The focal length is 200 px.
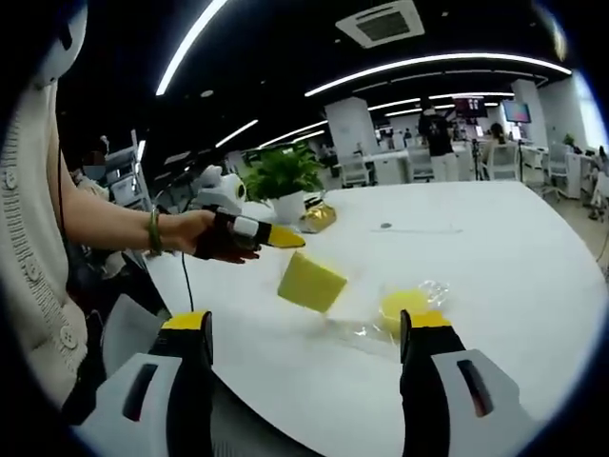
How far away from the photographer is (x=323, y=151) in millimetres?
5181

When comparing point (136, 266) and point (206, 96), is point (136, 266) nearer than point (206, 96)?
Yes

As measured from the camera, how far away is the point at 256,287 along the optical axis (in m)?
0.484

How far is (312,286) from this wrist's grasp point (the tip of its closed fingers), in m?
0.146

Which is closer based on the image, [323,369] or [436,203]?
[323,369]

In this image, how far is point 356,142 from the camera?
4964mm

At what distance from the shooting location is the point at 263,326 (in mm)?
345

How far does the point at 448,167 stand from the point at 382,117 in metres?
3.452

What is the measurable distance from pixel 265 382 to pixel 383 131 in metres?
5.942

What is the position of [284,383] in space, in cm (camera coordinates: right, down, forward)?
(-3.1, 22.2, 21.8)

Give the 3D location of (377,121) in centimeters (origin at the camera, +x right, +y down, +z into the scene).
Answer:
(202.2, -294.4, 490.9)

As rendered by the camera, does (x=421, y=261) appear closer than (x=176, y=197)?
Yes

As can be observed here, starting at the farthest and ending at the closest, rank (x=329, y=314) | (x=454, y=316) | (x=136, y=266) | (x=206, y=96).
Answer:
1. (x=206, y=96)
2. (x=136, y=266)
3. (x=329, y=314)
4. (x=454, y=316)

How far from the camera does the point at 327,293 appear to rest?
272 mm

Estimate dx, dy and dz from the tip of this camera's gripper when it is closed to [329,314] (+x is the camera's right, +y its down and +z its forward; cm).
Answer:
(3.1, 10.6, 20.8)

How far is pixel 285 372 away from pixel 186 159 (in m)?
5.891

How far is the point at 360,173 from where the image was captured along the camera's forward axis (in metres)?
3.369

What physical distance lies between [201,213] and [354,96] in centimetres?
583.2

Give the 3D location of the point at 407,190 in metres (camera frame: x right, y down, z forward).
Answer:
(0.518, -0.175, 0.922)

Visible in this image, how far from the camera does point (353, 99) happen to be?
4647 mm

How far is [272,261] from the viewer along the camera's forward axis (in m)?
0.605

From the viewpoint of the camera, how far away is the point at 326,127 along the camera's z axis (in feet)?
16.593

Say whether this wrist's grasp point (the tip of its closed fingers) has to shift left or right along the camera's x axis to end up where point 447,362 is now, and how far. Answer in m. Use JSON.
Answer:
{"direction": "right", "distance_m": 0.042}

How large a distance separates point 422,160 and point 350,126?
2.912 meters

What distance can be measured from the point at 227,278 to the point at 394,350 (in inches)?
19.55

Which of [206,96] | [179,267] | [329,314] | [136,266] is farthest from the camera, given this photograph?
[206,96]

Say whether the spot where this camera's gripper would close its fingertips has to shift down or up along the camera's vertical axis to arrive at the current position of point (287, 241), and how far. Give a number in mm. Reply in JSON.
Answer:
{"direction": "up", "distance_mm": 33}
